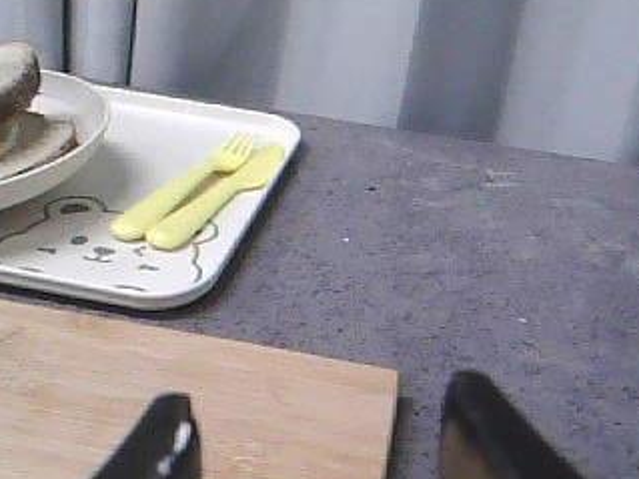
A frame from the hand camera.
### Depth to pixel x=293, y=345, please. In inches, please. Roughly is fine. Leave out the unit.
19

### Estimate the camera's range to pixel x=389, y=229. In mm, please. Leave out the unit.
606

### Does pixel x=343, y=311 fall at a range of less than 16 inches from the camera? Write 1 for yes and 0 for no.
0

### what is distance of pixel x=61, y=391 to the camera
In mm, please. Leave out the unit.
411

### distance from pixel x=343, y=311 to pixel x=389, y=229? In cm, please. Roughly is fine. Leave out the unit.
10

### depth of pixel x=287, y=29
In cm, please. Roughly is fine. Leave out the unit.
80

